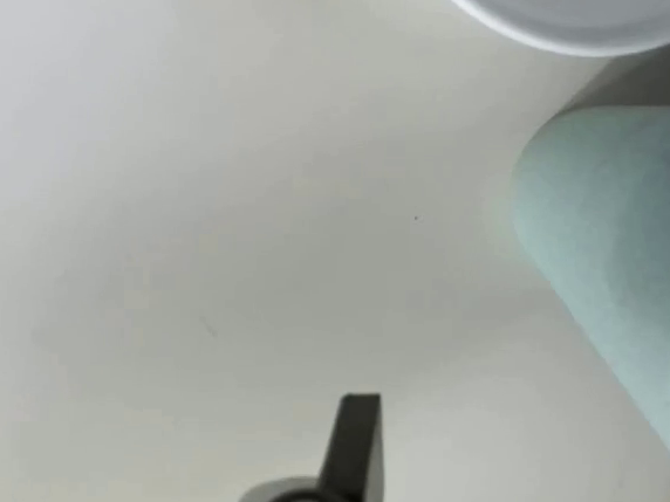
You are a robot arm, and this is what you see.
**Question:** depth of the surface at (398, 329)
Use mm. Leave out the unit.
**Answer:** 279

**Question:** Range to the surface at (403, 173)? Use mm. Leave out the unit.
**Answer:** 263

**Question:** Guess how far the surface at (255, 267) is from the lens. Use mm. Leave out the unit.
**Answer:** 263

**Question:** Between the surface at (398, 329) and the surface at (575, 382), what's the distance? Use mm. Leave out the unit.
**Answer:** 72

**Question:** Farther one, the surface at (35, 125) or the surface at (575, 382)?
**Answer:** surface at (575, 382)

